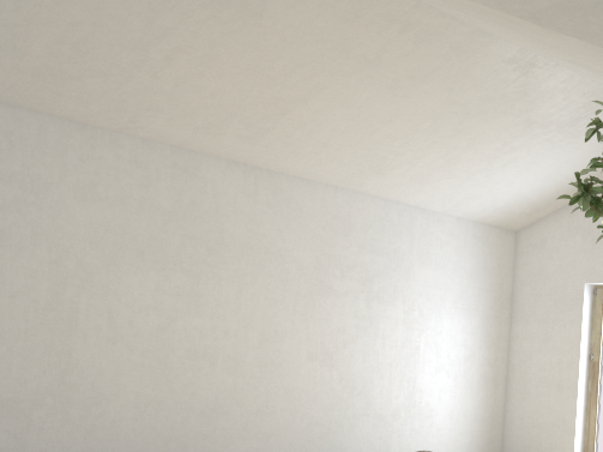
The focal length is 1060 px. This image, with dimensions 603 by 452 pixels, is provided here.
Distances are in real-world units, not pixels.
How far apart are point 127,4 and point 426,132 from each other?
10.9 ft

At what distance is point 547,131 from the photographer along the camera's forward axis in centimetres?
1008

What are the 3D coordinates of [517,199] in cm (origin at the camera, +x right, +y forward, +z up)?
(234, 1145, 29)

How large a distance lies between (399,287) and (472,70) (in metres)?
2.87

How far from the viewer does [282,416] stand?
9.82 metres

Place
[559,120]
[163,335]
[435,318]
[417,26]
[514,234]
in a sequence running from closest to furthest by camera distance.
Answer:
[417,26] < [163,335] < [559,120] < [435,318] < [514,234]

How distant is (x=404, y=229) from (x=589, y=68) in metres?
3.21

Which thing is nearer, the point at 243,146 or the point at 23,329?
the point at 23,329

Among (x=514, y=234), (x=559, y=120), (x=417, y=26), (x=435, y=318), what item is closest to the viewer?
(x=417, y=26)

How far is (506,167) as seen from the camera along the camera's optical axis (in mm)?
10653

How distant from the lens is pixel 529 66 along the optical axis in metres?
8.94

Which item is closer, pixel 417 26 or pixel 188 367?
pixel 417 26

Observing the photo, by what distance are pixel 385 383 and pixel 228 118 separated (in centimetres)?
339

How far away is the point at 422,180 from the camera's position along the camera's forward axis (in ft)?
34.8

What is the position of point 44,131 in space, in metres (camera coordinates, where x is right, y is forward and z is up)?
(-1.95, 8.44, 0.71)

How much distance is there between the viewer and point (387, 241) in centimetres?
1087

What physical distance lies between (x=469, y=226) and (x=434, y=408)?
6.78 feet

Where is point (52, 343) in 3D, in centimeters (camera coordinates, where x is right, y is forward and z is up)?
(-192, 835, -91)

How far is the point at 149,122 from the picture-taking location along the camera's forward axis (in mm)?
8809

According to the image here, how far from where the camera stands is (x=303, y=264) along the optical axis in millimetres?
10102

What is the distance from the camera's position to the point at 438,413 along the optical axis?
11.3 m

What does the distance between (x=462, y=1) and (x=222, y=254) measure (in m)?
3.56

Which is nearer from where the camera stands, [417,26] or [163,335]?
[417,26]
